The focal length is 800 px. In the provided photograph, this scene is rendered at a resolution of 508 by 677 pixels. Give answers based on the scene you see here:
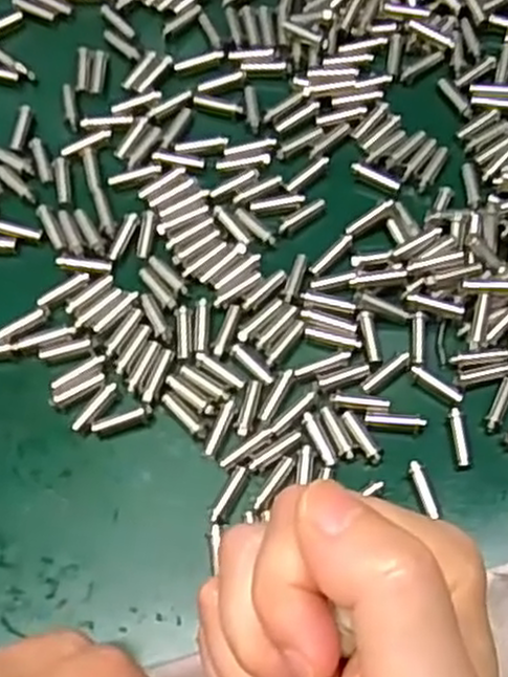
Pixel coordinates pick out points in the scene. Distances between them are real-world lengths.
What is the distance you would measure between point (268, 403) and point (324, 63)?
0.499 feet

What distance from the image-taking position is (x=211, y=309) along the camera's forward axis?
0.300 meters

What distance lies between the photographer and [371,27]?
0.349m

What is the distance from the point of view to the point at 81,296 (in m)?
0.308

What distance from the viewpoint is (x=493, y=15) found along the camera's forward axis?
34.8 cm

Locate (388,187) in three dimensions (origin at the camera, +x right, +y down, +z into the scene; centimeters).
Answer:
(5.3, -5.8, 31.8)

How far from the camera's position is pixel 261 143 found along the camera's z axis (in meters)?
0.331

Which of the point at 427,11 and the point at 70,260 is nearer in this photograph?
the point at 70,260

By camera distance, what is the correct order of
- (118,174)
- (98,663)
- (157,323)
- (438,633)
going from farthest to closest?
(118,174), (157,323), (98,663), (438,633)

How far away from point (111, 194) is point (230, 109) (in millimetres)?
60

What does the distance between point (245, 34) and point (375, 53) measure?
0.183 feet

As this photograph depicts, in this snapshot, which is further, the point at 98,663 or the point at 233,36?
the point at 233,36

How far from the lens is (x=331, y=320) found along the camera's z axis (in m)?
0.292

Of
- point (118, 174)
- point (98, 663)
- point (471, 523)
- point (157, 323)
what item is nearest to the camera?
point (98, 663)

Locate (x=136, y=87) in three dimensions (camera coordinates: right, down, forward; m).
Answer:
(-0.047, -0.101, 0.351)

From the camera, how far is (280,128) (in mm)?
335

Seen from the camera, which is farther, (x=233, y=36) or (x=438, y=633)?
(x=233, y=36)

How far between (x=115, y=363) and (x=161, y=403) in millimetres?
23

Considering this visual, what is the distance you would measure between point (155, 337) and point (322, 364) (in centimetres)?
6.2

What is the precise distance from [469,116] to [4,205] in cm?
18.6

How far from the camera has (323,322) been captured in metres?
0.292

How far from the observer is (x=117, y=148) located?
339mm

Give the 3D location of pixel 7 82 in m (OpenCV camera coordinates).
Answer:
(-0.101, -0.104, 0.362)
